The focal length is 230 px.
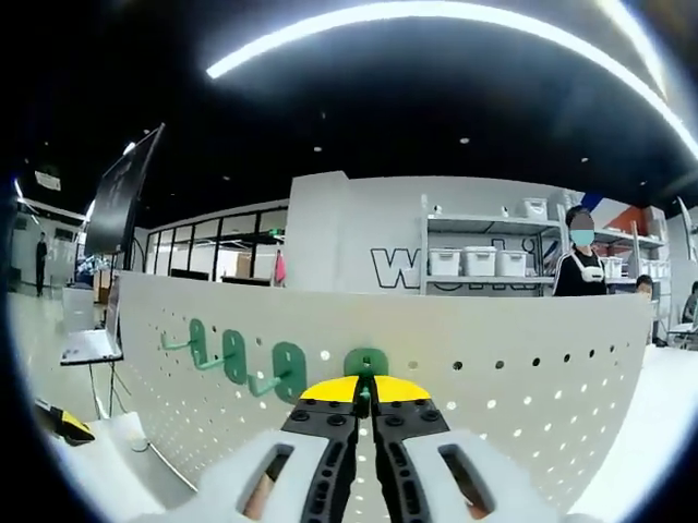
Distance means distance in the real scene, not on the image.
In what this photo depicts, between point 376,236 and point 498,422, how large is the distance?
266.4 cm

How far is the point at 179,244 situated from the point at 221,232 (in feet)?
5.08

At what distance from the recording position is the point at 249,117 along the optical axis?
179.6 centimetres

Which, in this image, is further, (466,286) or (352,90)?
(466,286)

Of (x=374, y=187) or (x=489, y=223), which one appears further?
(x=374, y=187)

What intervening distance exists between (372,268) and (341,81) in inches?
79.47

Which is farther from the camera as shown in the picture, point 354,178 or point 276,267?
point 354,178

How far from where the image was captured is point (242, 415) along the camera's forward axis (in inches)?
5.65

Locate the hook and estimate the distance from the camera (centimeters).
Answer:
(365, 364), 12.4 centimeters

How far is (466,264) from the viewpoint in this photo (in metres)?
1.92

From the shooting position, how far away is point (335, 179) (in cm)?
279.0

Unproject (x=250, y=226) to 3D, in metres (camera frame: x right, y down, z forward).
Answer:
(-1.992, -0.742, 3.726)

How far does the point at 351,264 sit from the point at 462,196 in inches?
63.13

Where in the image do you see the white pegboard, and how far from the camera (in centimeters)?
[524,381], 10.0 centimeters

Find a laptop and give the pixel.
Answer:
(85,338)

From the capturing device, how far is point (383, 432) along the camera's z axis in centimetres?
6.3

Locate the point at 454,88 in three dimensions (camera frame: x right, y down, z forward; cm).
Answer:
(77.5, -150.7, 138.9)

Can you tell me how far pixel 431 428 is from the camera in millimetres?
63

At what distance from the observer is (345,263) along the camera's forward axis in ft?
9.04

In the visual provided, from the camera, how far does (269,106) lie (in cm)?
169.9
